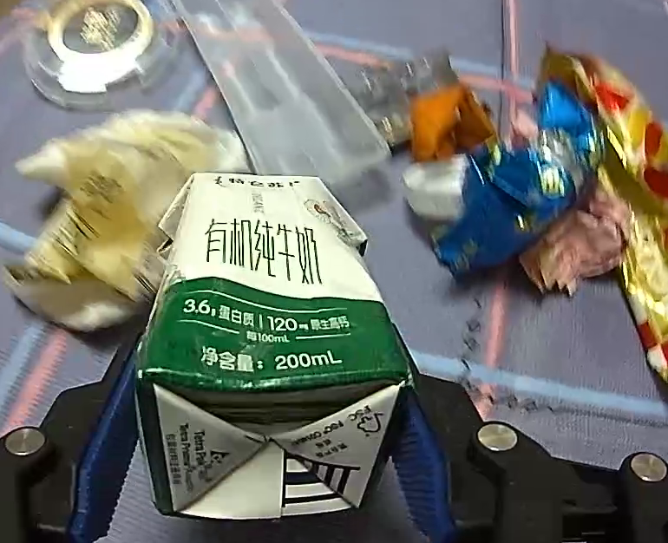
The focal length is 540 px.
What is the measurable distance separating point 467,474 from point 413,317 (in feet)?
0.39

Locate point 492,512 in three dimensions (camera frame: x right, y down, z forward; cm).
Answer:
(2.4, 3.5, 6.9)

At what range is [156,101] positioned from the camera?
247 mm

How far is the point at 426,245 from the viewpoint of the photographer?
211 mm

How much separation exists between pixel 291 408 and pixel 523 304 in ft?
0.44

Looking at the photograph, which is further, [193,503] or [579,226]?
[579,226]

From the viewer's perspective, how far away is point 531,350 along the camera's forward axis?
0.620 ft

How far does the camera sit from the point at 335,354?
9.5cm

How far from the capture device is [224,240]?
115 mm

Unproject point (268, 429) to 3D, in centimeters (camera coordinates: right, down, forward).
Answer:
(-1.1, 2.9, 9.3)

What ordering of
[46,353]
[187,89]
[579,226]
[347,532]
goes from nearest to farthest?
[347,532]
[46,353]
[579,226]
[187,89]

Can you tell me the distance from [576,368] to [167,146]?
0.17 meters

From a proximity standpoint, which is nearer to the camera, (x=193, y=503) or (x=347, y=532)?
(x=193, y=503)

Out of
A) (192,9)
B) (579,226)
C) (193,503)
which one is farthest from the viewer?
(192,9)

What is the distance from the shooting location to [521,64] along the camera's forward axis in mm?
283

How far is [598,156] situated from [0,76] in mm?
316

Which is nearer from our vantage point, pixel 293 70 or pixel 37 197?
pixel 37 197

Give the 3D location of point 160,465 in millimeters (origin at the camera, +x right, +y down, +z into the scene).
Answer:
(-32, 38, 94)

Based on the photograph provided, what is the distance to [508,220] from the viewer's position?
177mm

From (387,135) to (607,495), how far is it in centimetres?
17.9

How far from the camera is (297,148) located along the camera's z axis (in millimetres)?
234

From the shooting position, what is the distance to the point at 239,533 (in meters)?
0.15
